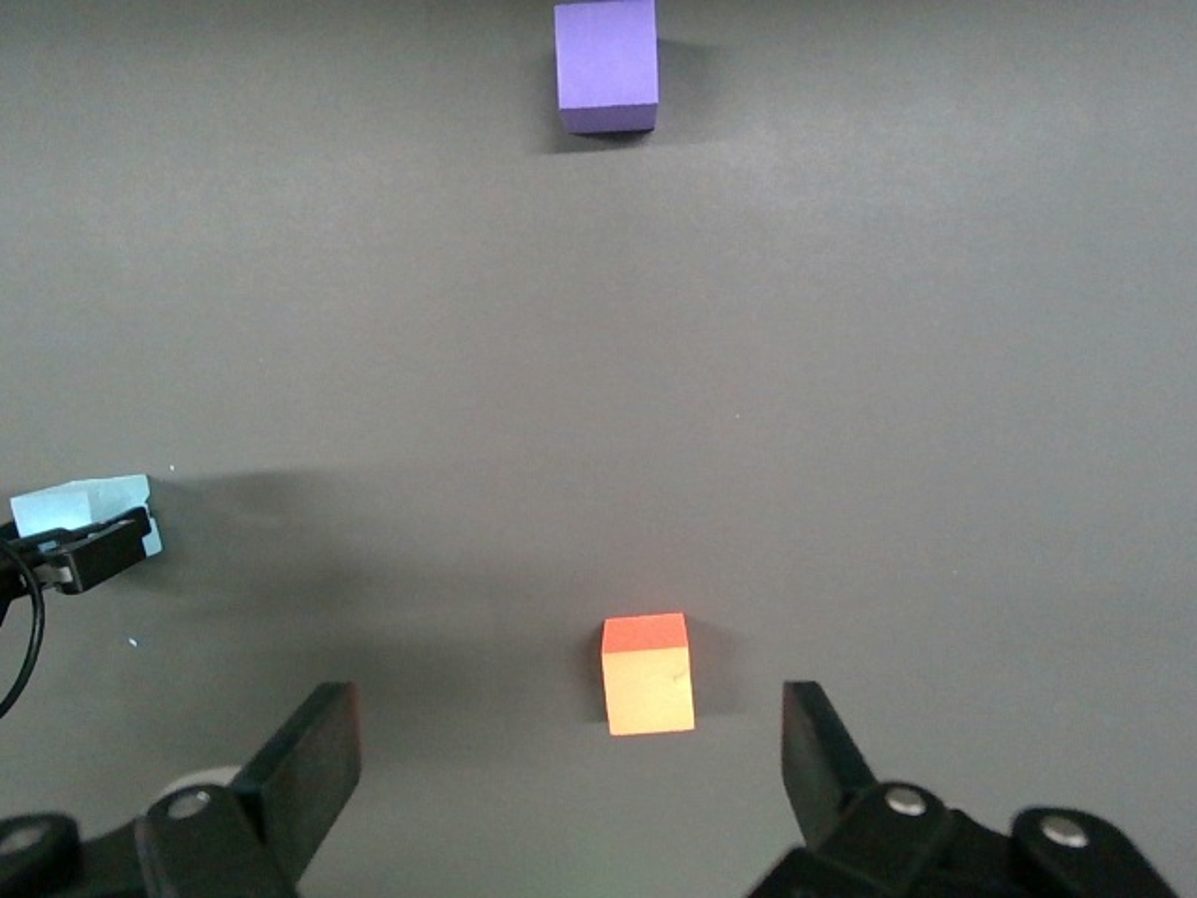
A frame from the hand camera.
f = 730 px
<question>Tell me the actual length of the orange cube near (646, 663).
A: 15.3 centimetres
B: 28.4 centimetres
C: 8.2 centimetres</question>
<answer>C</answer>
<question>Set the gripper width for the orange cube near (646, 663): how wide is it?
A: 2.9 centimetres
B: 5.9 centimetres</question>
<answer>B</answer>
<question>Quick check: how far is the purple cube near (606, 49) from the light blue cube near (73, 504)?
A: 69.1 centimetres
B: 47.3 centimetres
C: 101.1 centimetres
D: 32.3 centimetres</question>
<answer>B</answer>
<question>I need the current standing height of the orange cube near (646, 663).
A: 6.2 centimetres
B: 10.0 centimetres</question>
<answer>A</answer>
